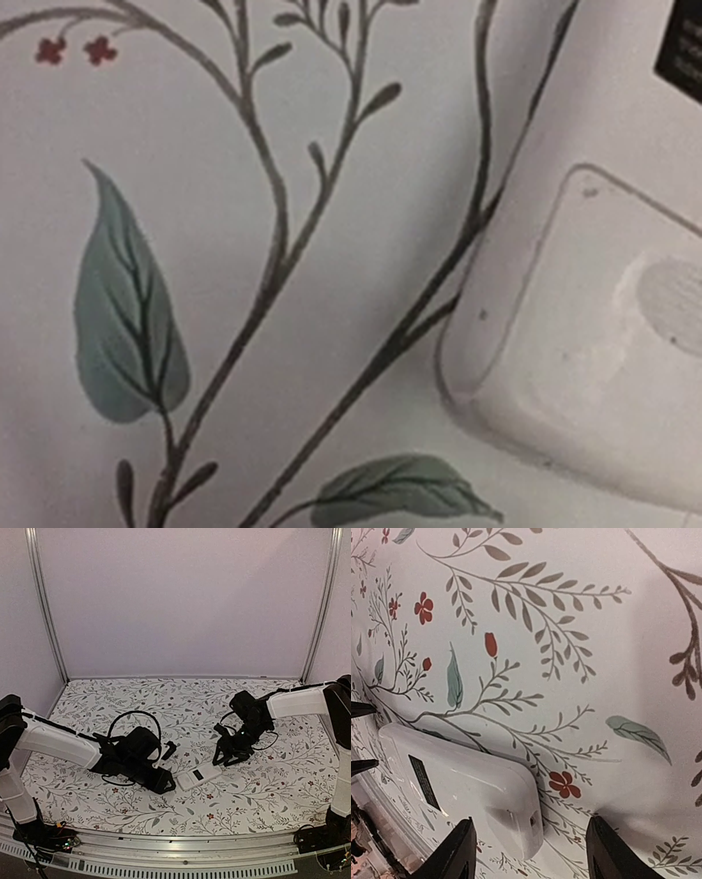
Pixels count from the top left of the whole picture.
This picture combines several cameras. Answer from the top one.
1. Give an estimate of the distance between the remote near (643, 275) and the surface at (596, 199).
0.012m
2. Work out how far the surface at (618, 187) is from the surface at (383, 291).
0.034m
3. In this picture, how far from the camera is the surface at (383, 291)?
0.105m
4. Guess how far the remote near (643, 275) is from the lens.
0.095m
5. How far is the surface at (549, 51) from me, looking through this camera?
0.113m
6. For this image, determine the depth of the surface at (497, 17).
0.111m
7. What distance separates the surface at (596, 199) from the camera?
0.093m
